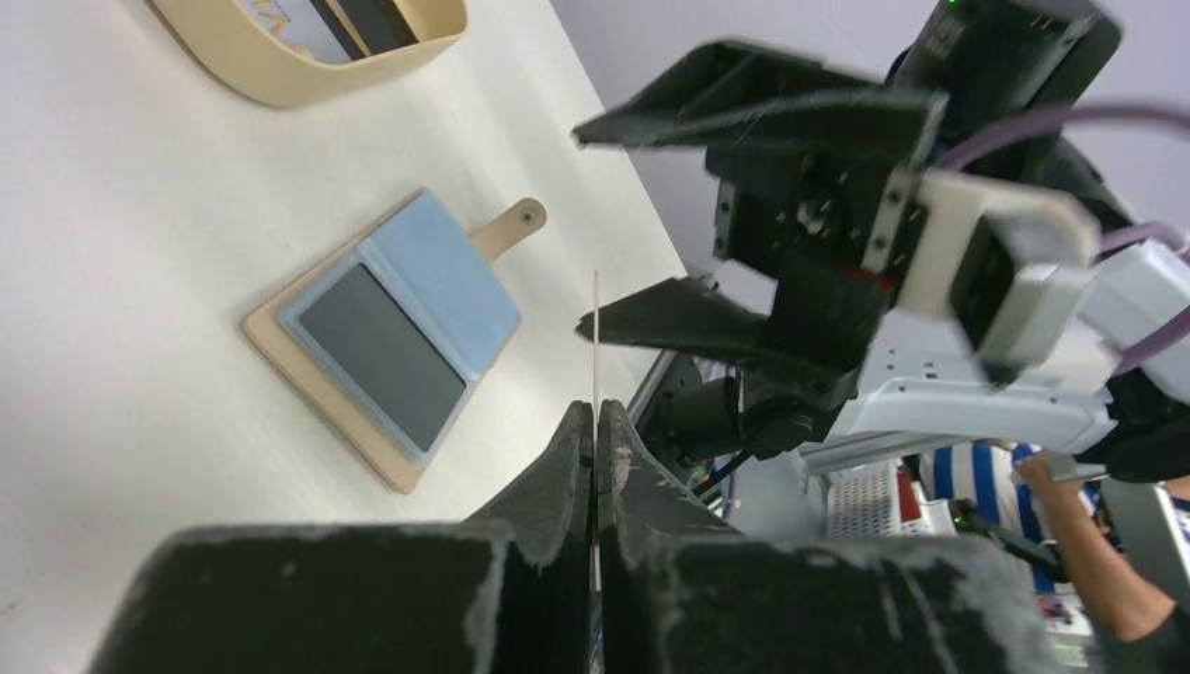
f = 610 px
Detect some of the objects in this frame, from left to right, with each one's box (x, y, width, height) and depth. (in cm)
1. beige basket: [153, 0, 314, 107], 25.2 cm
2. black rectangular object: [299, 264, 167, 188], 28.2 cm
3. black rectangular object: [766, 251, 125, 120], 26.5 cm
4. white plastic basket: [827, 461, 74, 77], 77.3 cm
5. black rectangular object: [894, 0, 208, 138], 24.3 cm
6. black rectangular object: [950, 218, 66, 132], 21.6 cm

